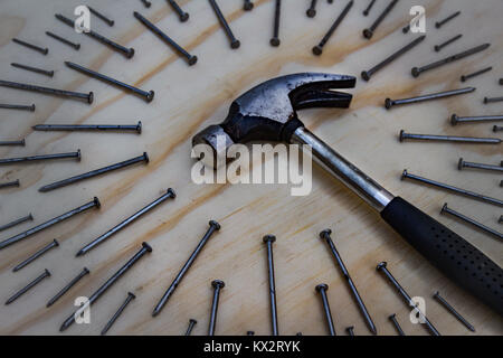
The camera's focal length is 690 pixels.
<question>How wide does the hand have to open to take the hammer neck?</question>
<answer>about 1.5 cm</answer>
<question>What size is the nail at (x=94, y=173) along its longest edge?</question>
<answer>about 8.7 cm</answer>
<question>What length does the hammer neck have?</question>
<answer>about 8.6 cm</answer>
<question>For this image, determine the depth of the nail at (x=94, y=173).</question>
<answer>about 52.4 cm</answer>
<question>What is the maximum extent of the hammer head?</question>
<answer>about 13.3 cm</answer>
<question>How much distance separates the camera from the hammer neck?</question>
<answer>about 50.5 cm</answer>
<question>How far is the hammer head from me, looking through this camera?</question>
<answer>about 52.2 cm</answer>
